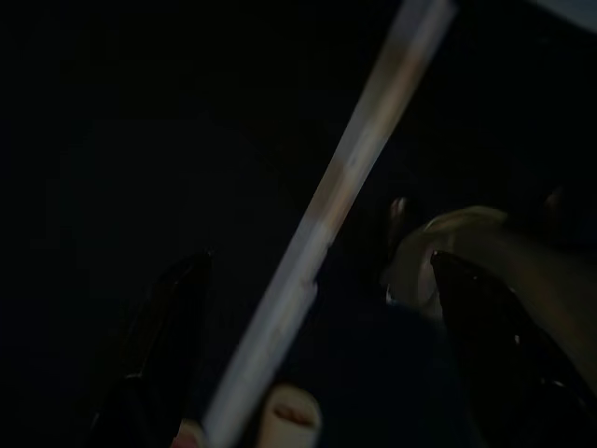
How far does point (268, 365) lie from the point of view of this shot?
Answer: 70.8 centimetres.
how far between point (273, 364) and point (382, 123)
Answer: 47.0 centimetres.
Verify: point (382, 123) has smaller depth from the camera than point (316, 406). Return a boolean.
Answer: True
Camera-to-point (393, 126) range?
Answer: 61.0 centimetres.
